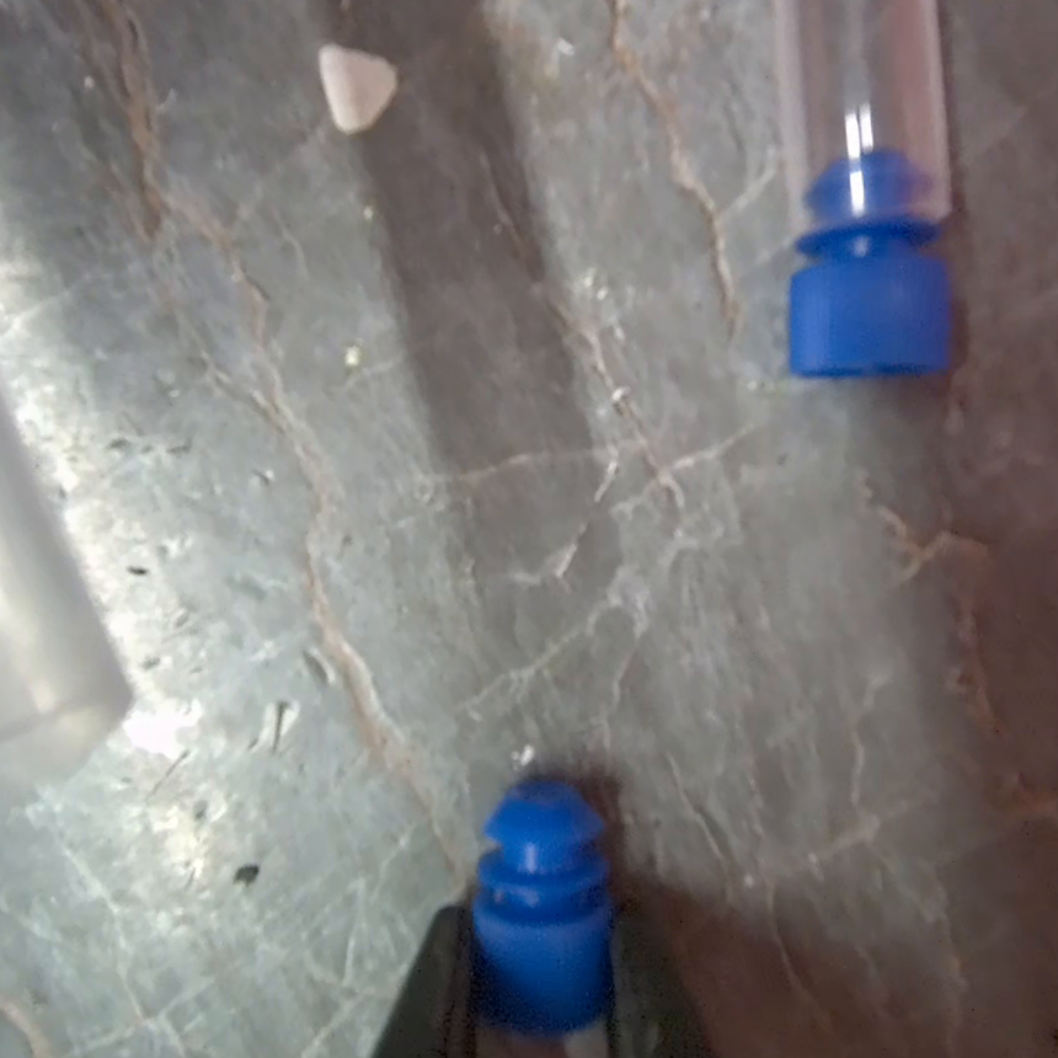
Hooking the test tube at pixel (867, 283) and towing it rightward across the picture would take it which way, away from the centre or toward the centre?
[a] toward the centre
[b] away from the centre

b

If you convert top-origin pixel y to y-up coordinates using y' = height - y, which has the larger y', the blue stopper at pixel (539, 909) or the test tube?
[a] the test tube
[b] the blue stopper

a

If the image is split into two equal columns numbered 0 and 1 from the right, which holds the test tube, column 1 or column 0?
[a] column 1
[b] column 0

b

If you rotated this photo by 180 degrees, would the test tube be the higher of the two, compared with the blue stopper?
[a] no
[b] yes

a

